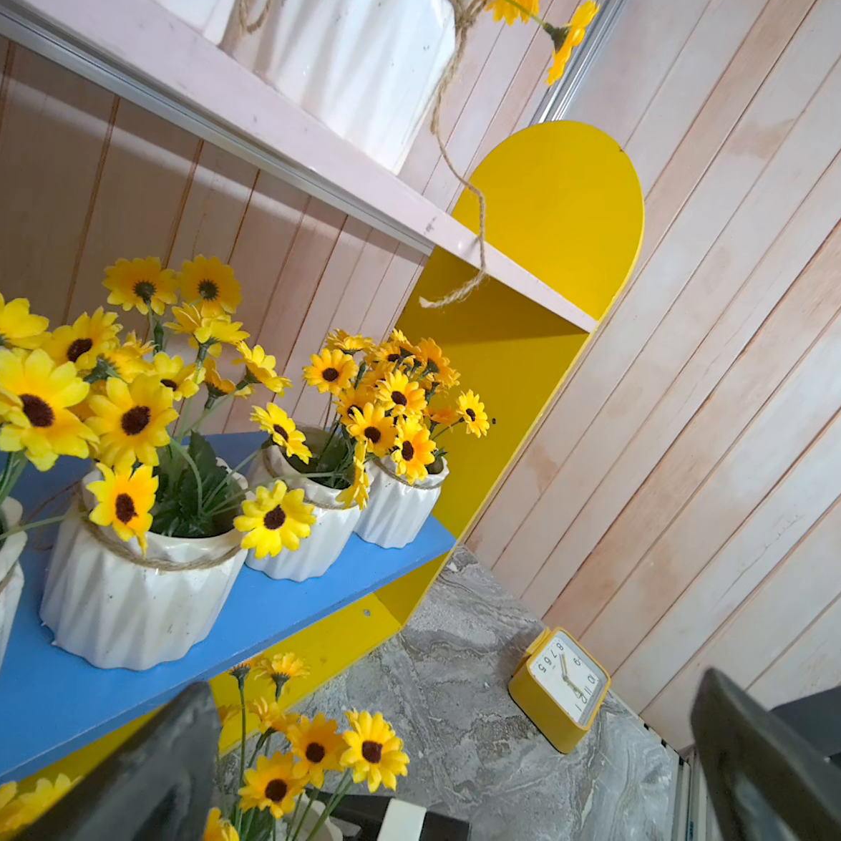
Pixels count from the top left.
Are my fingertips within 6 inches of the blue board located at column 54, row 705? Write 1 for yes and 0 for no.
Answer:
0
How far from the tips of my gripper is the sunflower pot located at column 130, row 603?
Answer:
208 millimetres
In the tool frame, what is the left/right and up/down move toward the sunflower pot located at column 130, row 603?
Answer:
155 millimetres to the left, 89 millimetres down
